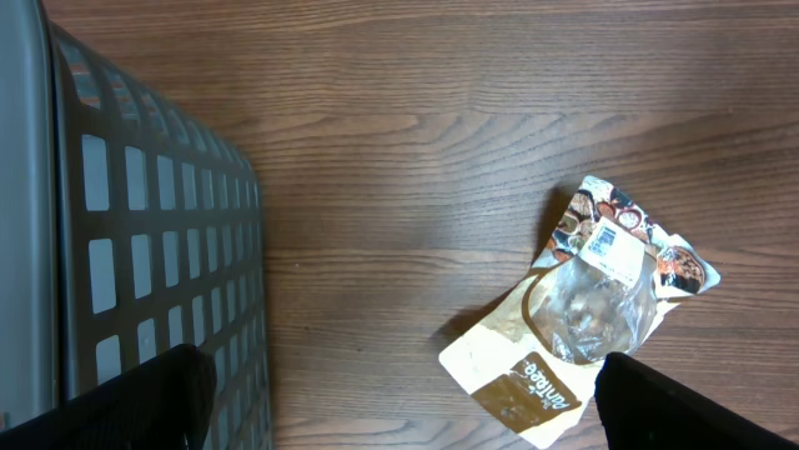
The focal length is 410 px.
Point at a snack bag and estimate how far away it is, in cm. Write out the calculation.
Position in the image: (614, 273)
Edges: (497, 417), (656, 224)
Size in the image = sqrt((656 - 497)^2 + (417 - 224)^2) = 250 px
Real size: about 20.8 cm
Depth = focal length * real size / size in the image = 410 * 20.8 / 250 = 34.1 cm
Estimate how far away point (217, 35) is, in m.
0.375
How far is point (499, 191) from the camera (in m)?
0.370
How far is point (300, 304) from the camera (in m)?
0.383
